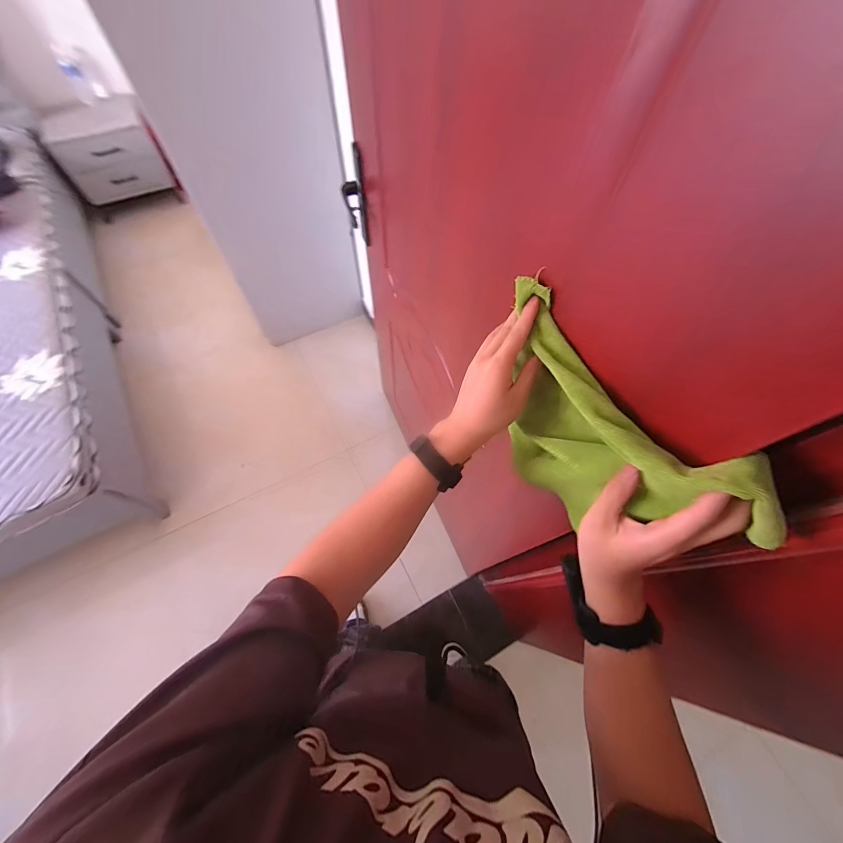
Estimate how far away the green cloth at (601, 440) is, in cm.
35.6
